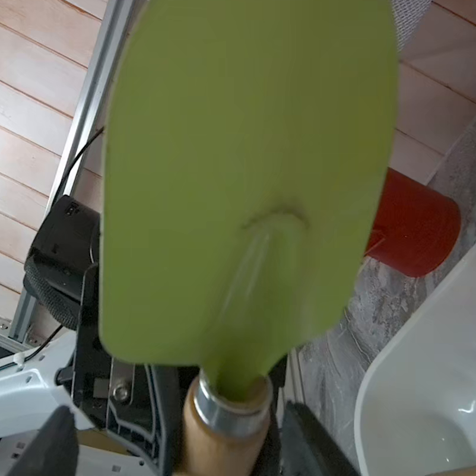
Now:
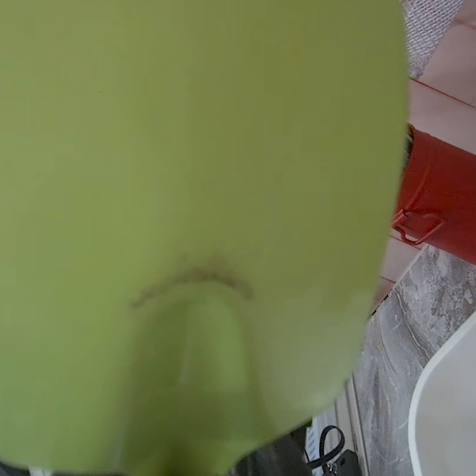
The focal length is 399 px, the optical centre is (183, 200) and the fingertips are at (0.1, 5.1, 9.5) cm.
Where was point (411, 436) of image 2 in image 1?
[356, 430]
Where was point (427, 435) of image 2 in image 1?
[370, 428]
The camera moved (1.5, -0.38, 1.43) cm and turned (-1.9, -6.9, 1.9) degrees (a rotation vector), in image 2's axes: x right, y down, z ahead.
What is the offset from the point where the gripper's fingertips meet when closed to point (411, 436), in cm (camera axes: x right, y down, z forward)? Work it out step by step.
Same point in image 1: (356, 430)
Lens distortion: small, but non-square pixels can throw off triangulation
Depth ≈ 28.2 cm
Right of the camera ≈ 16.2 cm
Down from the camera ≈ 15.6 cm
From the fingertips = (right, down, depth) - fingertips = (16.2, 15.6, 28.2) - (0.1, 5.1, 9.5) = (16.1, 10.5, 18.7) cm
Between the fingers? no
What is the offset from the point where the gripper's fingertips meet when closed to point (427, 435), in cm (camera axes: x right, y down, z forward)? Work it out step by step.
Same point in image 1: (370, 428)
Lens distortion: small
With the camera's turn undone = (370, 428) rotated by (1.9, 6.9, -1.9) degrees = (436, 418)
Shift in y = 418 - 435 = -17 px
Pixels from centre = 418 - 200 = 218 px
Depth = (focal length · move down - pixels from centre · move ahead) / shift = (399 · (-0.38) - 218 · 1.43) / (-17) = (-151.62 - 311.74) / (-17) = -463.36 / (-17) = 27.3 cm
Right of the camera ≈ 16.8 cm
Down from the camera ≈ 15.0 cm
From the fingertips = (right, down, depth) - fingertips = (16.8, 15.0, 27.3) - (0.1, 5.1, 9.5) = (16.7, 9.9, 17.8) cm
Between the fingers? no
